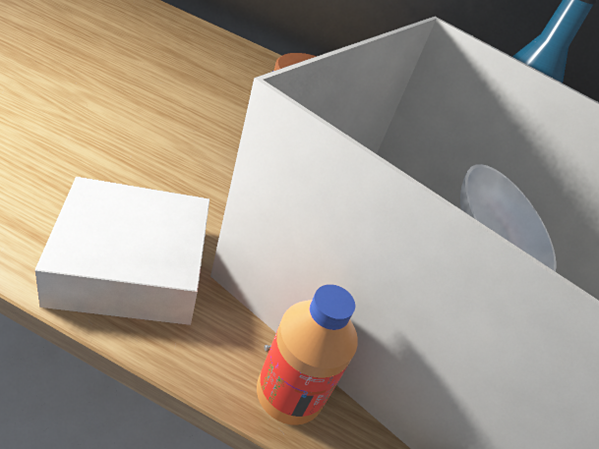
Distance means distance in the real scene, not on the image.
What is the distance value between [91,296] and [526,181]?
46.6 cm

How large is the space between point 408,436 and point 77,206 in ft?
1.147

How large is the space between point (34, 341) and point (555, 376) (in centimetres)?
108.8

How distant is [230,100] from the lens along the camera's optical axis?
0.756m

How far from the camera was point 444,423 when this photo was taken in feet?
1.312

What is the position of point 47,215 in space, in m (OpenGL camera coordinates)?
(-0.249, 0.009, -0.516)

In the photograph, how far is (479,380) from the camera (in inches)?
14.17

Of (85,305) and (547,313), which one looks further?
(85,305)

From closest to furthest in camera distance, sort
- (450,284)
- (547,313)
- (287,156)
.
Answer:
(547,313) → (450,284) → (287,156)

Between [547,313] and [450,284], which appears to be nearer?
[547,313]

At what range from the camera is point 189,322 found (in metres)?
0.465

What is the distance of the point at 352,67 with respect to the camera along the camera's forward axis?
0.474 meters

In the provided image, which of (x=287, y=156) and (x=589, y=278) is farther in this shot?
(x=589, y=278)

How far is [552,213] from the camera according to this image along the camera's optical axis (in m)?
0.581

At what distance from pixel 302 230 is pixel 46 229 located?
0.871ft

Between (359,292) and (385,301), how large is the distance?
2.2 centimetres

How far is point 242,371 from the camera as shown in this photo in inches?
17.65

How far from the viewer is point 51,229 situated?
0.505m

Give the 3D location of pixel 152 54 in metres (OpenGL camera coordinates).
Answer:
(-0.224, 0.260, -0.793)

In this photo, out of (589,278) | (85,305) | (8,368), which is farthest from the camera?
(8,368)

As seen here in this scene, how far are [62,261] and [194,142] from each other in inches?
11.06

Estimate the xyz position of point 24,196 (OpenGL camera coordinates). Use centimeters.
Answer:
(-27.8, 2.9, -52.6)

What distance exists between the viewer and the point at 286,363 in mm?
379
